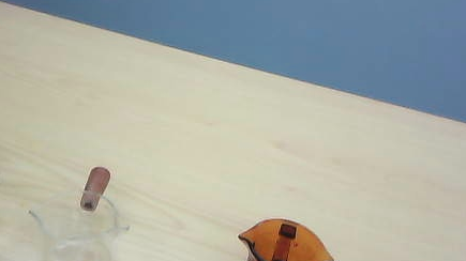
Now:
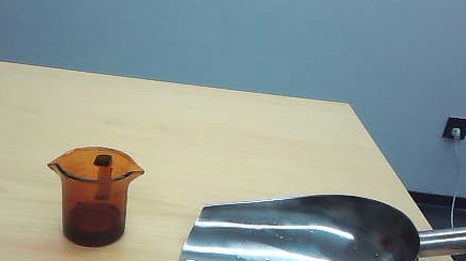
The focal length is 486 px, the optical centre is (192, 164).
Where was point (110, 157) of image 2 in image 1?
[296, 230]
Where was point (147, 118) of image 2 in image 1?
[319, 144]
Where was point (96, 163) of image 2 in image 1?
[281, 233]
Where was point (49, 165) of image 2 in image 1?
[240, 237]
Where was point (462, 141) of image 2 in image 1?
out of view
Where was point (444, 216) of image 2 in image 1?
out of view
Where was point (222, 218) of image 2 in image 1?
out of view
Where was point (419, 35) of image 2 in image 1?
out of view
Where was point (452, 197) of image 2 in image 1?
out of view
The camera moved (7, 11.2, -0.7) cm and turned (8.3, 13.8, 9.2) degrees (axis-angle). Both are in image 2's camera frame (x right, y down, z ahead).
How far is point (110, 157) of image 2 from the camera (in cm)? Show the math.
Match in image 1: (296, 230)
Lens distortion: small
Without the rotation = (296, 230) rotated by (-8.3, -13.8, -9.2) degrees = (194, 293)
Disparity in y = 293 - 157 = 136 px
Pixels from centre = 293 - 164 = 129 px
Depth = (focal length * move down - pixels from centre * move ahead) / disparity = (486 * 11.2 - 129 * (-0.7)) / 136 = (5443.2 - (-90.3)) / 136 = 5533.5 / 136 = 40.7 cm
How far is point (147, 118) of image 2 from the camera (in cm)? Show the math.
Match in image 1: (319, 144)
Lens distortion: small
Without the rotation = (319, 144) rotated by (-8.3, -13.8, -9.2) degrees = (201, 204)
Disparity in y = 204 - 118 = 86 px
Pixels from centre = 204 - 164 = 40 px
Depth = (focal length * move down - pixels from centre * move ahead) / disparity = (486 * 11.2 - 40 * (-0.7)) / 86 = (5443.2 - (-28)) / 86 = 5471.2 / 86 = 63.6 cm
